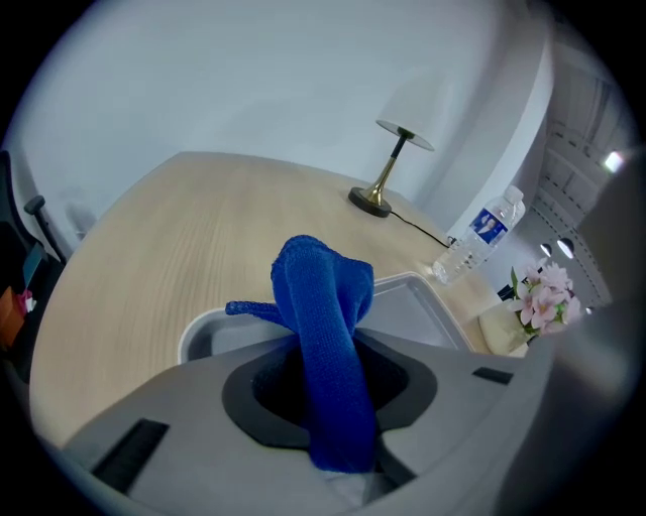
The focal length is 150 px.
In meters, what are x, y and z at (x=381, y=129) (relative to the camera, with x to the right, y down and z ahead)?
(0.233, -0.526, 0.491)

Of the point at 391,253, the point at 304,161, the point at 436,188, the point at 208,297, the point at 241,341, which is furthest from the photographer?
the point at 436,188

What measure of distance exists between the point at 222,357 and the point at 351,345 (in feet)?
0.227

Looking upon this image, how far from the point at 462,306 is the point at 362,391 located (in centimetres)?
31.8

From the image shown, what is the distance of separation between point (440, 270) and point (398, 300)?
177 millimetres

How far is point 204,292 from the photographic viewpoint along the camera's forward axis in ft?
0.381

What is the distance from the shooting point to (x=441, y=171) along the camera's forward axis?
72.7 centimetres

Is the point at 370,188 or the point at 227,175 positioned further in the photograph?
the point at 370,188

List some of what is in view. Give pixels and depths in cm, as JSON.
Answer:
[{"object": "cloth", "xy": [325, 323], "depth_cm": 7.8}]

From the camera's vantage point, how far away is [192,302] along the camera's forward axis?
0.106 m

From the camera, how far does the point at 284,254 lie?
102 millimetres

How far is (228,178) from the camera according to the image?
276 mm

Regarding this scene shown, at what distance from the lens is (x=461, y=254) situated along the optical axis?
0.229 metres

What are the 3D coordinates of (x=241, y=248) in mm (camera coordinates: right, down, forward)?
(-97, -11, 167)

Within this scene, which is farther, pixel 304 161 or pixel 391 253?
pixel 304 161

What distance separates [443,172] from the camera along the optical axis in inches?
29.02

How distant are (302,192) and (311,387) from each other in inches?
13.54

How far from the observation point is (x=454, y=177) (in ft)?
2.299
